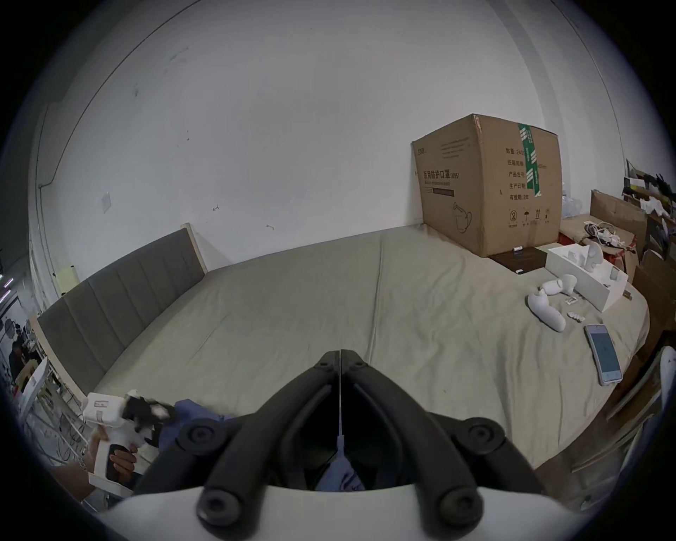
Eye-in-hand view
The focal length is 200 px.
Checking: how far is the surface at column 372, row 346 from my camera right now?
Approx. 379 millimetres.
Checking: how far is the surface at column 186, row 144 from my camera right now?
Approx. 906 millimetres.
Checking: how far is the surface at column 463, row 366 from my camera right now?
Approx. 275 millimetres.
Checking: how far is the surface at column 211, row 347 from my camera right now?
Approx. 459 millimetres.
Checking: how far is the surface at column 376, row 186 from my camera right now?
Approx. 1078 millimetres.
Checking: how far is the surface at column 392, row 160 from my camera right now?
Approx. 1011 millimetres.
